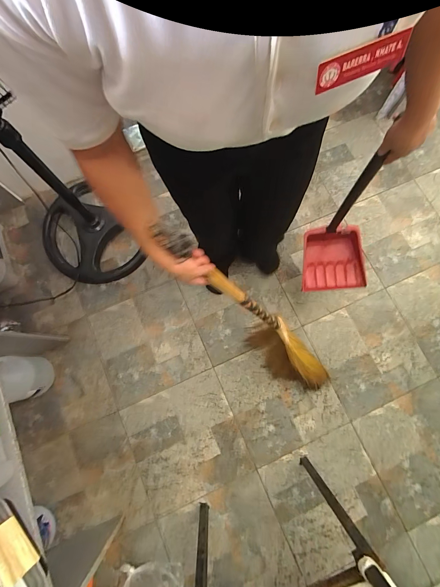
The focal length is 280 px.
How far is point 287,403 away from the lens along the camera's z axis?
111.9 cm

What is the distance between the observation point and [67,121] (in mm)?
273

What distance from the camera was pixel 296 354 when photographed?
969 mm

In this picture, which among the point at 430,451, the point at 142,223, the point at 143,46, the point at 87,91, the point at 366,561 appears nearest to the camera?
the point at 143,46

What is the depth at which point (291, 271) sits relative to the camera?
123.5 centimetres

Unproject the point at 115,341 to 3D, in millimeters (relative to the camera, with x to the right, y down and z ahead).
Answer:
(-440, 201, 1182)

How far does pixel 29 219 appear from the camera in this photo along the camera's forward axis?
4.292 feet

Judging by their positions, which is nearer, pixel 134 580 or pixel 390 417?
pixel 134 580

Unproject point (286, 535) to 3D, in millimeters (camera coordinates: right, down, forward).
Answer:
(244, 885, 1028)

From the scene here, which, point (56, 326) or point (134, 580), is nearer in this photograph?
point (134, 580)

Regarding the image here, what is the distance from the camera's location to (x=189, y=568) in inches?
40.15

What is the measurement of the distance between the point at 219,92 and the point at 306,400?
3.721 ft

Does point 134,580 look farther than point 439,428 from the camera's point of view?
No

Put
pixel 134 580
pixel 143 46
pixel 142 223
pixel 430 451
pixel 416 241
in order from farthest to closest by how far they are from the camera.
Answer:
pixel 416 241 → pixel 430 451 → pixel 134 580 → pixel 142 223 → pixel 143 46

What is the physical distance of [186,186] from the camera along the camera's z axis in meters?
0.587

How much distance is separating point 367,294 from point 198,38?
1.255m

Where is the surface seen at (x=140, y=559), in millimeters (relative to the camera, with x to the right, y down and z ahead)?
(-282, 947, 1000)

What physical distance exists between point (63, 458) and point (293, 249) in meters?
1.267

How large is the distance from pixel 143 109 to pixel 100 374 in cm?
112.1

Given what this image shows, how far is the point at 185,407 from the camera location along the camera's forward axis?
3.656 feet

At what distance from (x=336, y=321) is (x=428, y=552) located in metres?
0.886

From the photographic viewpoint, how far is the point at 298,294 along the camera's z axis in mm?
1216

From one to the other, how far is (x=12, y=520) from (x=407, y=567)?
1.293 m
